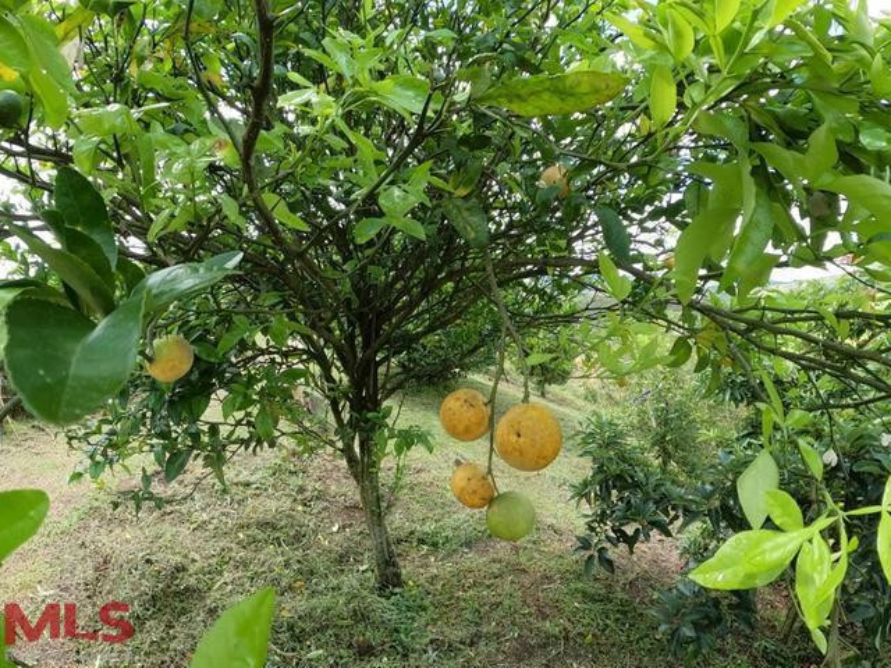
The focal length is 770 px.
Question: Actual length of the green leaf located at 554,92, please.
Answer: 11.6 centimeters

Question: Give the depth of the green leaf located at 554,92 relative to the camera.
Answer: 60.2 centimeters

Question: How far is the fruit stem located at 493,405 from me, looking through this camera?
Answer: 89.8 centimeters

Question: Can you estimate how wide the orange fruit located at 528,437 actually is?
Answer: 8.1 centimeters

